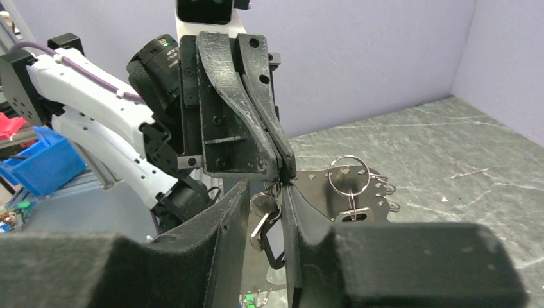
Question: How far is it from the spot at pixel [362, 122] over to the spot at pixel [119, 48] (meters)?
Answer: ~0.615 meters

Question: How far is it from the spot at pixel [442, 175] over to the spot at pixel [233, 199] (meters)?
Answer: ~0.589 meters

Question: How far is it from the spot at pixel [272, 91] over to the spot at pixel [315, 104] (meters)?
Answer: ~0.578 meters

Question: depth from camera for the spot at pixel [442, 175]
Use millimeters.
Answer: Maybe 575 millimeters.

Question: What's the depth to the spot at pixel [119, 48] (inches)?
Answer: Roughly 22.8 inches.

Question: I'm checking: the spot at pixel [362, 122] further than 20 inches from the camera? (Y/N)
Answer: Y

